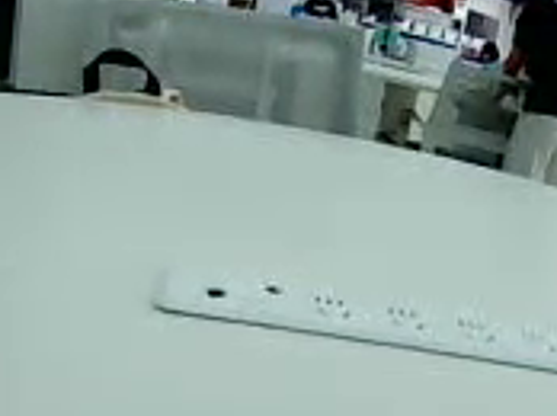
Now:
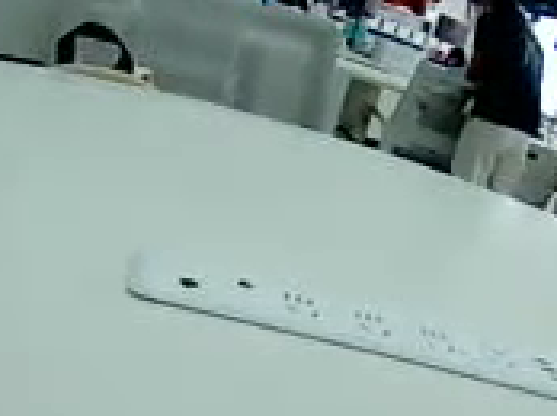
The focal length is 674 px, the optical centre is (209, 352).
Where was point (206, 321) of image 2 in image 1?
[234, 329]
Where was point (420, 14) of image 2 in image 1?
[449, 12]
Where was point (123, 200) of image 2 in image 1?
[150, 218]
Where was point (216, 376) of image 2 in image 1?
[242, 381]
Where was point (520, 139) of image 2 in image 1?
out of view
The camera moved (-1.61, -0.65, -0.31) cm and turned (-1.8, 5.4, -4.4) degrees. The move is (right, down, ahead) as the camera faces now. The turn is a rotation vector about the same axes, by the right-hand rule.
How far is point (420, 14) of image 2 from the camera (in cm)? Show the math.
In image 1: (449, 12)
Lens distortion: too large to triangulate
Estimated depth ≈ 525.9 cm
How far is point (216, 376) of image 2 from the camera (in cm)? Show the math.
In image 1: (242, 381)
Lens distortion: small
Corrected for the turn = (242, 381) rotated by (1.8, -5.4, 4.4) degrees = (177, 360)
Shift in x = 177 - 216 = -39 px
Pixels from centre = 177 - 209 = -32 px
Depth = (focal length · move right - pixels from centre · move ahead) / shift = (674 · (-1.61) - (-32) · (-0.31)) / (-39) = (-1085.14 - 9.92) / (-39) = -1095.06 / (-39) = 28.1 cm
